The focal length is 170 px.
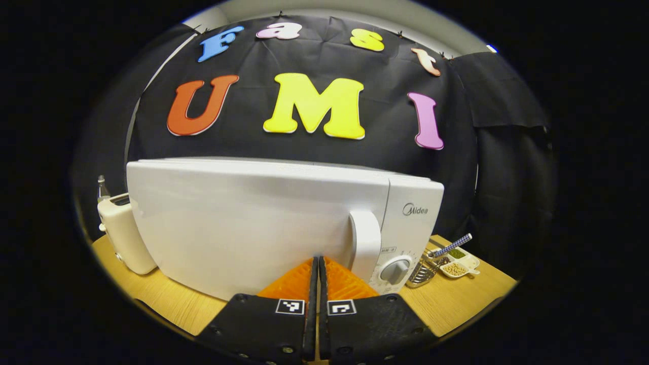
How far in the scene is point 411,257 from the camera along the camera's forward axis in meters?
0.14

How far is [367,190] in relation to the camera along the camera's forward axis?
0.12 meters

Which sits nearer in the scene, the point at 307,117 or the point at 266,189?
the point at 266,189

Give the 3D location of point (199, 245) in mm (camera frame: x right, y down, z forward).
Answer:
(-118, 64, 112)

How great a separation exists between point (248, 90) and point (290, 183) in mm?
567

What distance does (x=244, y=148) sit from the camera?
47.0 cm

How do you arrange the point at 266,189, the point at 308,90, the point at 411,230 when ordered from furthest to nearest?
the point at 308,90
the point at 411,230
the point at 266,189

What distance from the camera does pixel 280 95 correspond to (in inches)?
18.55

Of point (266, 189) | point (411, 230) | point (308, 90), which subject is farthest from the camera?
point (308, 90)

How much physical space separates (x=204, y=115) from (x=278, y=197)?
0.58 m

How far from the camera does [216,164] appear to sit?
4.25 inches

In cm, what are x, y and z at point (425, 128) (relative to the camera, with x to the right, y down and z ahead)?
(42.0, -26.7, 52.9)

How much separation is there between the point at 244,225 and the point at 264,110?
0.50 metres

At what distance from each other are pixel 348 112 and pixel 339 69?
24.4 centimetres

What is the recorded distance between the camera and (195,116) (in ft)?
1.35

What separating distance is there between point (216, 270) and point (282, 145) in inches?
17.63

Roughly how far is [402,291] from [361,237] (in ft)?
0.86

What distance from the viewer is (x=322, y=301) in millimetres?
66

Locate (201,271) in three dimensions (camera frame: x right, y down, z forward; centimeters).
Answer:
(-13.6, 10.8, 11.6)

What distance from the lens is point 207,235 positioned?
112 millimetres

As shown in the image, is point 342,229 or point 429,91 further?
point 429,91

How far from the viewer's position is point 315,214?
0.12 meters

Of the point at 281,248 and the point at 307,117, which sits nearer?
the point at 281,248
